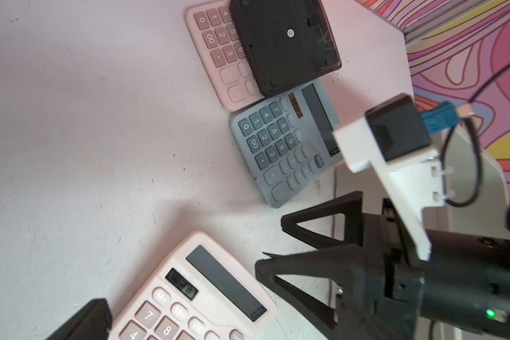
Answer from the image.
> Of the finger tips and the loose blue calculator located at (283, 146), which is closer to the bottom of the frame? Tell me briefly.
The finger tips are closer to the bottom edge than the loose blue calculator located at (283, 146).
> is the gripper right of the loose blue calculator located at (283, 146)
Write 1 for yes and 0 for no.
0
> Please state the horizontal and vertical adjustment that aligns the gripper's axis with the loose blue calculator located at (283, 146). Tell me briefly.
Move 3.1 in to the right and 0.8 in down.
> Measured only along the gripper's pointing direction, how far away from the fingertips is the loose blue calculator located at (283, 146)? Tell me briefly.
That'd be 9.1 in.
